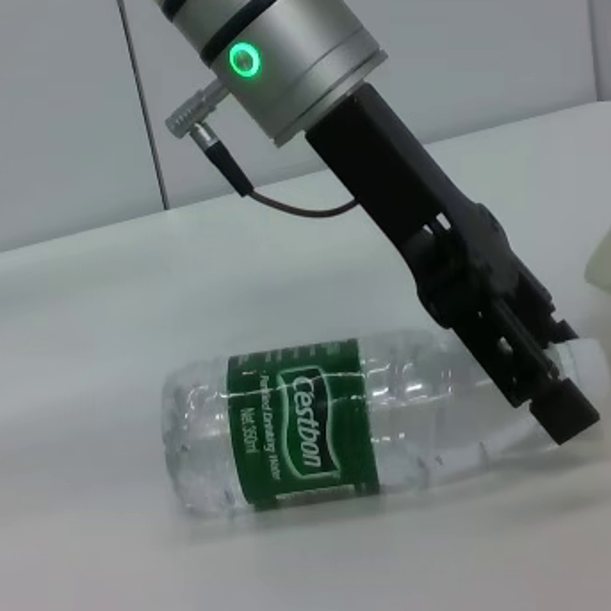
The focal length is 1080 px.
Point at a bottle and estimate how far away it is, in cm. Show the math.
Position in the image: (396, 410)
Edges: (344, 341), (366, 493)
Span in pixels = √((366 - 344)² + (493 - 341)²) = 154 px
True span ≈ 6.1 cm
Depth = focal length · true span / span in pixels = 1080 · 6.1 / 154 = 42.8 cm
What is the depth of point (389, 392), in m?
0.430
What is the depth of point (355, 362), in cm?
44.0
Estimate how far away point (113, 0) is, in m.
0.836
